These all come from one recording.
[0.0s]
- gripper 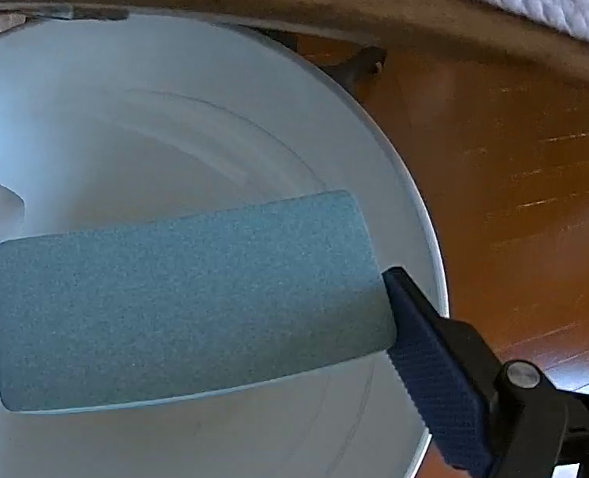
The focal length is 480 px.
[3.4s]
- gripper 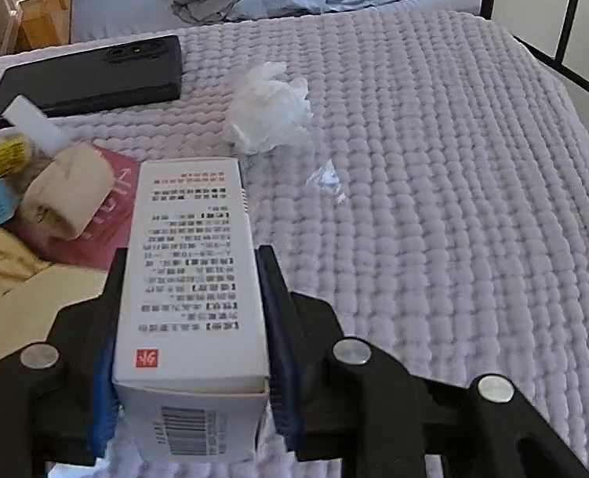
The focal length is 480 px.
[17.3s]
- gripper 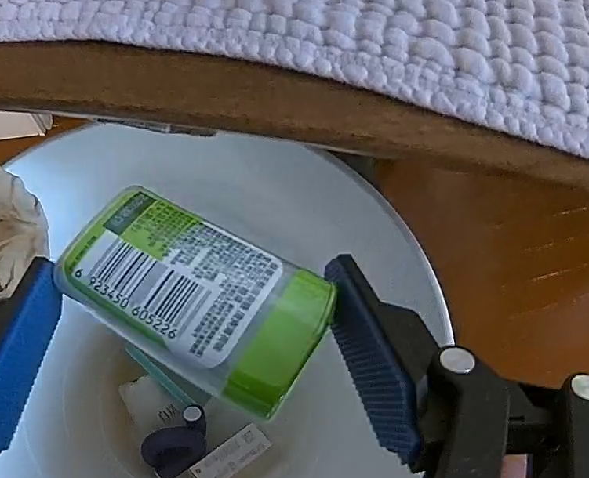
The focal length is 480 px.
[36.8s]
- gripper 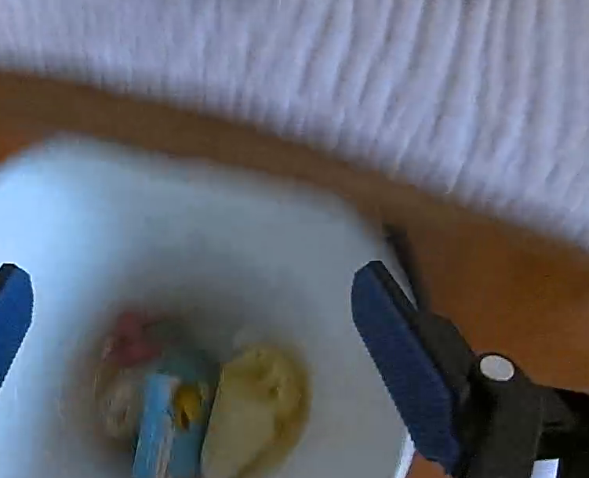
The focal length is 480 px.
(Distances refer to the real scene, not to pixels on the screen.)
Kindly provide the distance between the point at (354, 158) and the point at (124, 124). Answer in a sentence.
In the real scene, the point at (354, 158) and the point at (124, 124) are separated by 79 millimeters, point to point.
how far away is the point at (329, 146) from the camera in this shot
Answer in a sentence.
Seen from the camera, the point at (329, 146) lies at a depth of 142 millimeters.
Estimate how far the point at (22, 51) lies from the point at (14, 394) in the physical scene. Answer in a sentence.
The straight-line distance between the point at (14, 394) and the point at (22, 51) is 206 millimeters.
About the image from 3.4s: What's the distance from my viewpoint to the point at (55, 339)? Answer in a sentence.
The point at (55, 339) has a depth from the camera of 82 millimeters.
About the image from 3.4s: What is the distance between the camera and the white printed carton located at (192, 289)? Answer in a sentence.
The camera depth at the white printed carton located at (192, 289) is 98 millimeters.
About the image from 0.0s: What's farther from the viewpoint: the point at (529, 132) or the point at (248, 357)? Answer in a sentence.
Between the point at (529, 132) and the point at (248, 357), the object deeper in the scene is the point at (529, 132).
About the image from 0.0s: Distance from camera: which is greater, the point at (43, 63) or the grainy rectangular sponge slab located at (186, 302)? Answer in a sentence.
Out of the point at (43, 63) and the grainy rectangular sponge slab located at (186, 302), the one further from the camera is the point at (43, 63).
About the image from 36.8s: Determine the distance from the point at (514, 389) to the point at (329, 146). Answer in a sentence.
The real-world distance between the point at (514, 389) and the point at (329, 146) is approximately 89 millimeters.
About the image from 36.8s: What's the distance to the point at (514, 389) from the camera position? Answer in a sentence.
By my estimate, the point at (514, 389) is 80 millimeters from the camera.
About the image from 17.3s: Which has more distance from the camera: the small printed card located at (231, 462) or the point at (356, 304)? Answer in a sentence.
Ranking the point at (356, 304) and the small printed card located at (231, 462) by depth, the farther comes out as the small printed card located at (231, 462).
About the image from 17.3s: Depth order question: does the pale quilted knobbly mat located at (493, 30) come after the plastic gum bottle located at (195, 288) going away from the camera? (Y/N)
Y
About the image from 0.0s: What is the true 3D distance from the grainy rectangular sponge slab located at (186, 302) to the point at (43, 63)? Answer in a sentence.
The vector from the grainy rectangular sponge slab located at (186, 302) to the point at (43, 63) has a length of 144 millimeters.
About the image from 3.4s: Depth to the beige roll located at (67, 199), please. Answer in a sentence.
The beige roll located at (67, 199) lies at roughly 214 millimeters from the camera.
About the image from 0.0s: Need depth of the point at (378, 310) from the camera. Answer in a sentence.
The range from the camera to the point at (378, 310) is 109 millimeters.
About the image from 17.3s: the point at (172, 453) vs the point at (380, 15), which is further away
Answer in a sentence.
Comparing how far the point at (172, 453) and the point at (380, 15) are from the camera, the farther is the point at (172, 453).
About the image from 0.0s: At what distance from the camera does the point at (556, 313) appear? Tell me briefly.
The camera depth at the point at (556, 313) is 868 millimeters.
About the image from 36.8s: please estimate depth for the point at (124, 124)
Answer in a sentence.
The camera is separated from the point at (124, 124) by 156 millimeters.
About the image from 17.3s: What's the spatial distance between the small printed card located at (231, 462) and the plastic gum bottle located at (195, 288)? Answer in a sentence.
The estimated distance from the plastic gum bottle located at (195, 288) to the small printed card located at (231, 462) is 339 millimeters.
